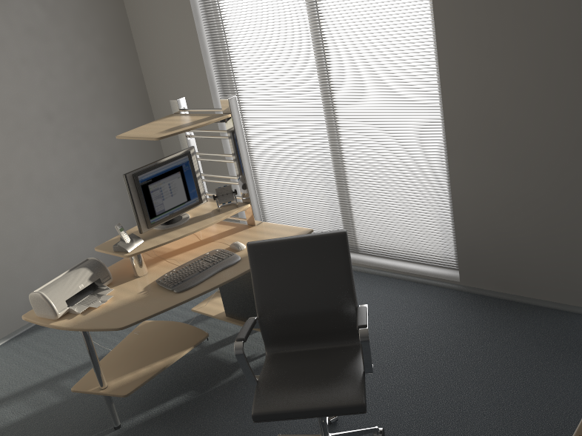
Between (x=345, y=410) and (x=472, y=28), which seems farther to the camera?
(x=472, y=28)

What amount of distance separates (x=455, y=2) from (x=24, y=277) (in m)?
3.66

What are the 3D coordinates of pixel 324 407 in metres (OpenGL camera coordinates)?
(0.14, -0.79, -2.74)

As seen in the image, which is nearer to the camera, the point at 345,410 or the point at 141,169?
the point at 345,410

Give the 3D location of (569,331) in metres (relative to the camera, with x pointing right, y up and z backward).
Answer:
(1.59, -0.65, -3.83)

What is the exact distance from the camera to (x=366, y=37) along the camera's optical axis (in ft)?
13.8

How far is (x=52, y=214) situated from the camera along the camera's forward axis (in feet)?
16.8

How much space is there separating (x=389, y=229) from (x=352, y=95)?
994mm

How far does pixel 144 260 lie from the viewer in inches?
158

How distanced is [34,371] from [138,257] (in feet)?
4.55

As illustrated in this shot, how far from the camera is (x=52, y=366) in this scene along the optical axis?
4.46m

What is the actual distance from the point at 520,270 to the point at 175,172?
7.28 ft

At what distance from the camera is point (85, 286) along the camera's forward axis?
361cm

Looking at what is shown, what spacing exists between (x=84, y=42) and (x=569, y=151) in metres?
3.68

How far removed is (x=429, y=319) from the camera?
419 cm

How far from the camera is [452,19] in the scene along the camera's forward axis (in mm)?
3749

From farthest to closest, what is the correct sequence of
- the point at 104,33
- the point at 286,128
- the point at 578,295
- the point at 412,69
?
the point at 104,33 → the point at 286,128 → the point at 412,69 → the point at 578,295

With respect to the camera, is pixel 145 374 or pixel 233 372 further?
pixel 233 372

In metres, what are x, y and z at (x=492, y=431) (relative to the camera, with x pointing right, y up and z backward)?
(0.97, -1.02, -3.20)

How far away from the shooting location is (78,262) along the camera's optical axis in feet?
17.6

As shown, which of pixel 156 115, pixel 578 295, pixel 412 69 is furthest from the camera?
pixel 156 115

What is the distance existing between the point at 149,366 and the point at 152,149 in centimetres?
259

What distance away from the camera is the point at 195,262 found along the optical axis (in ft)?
12.4
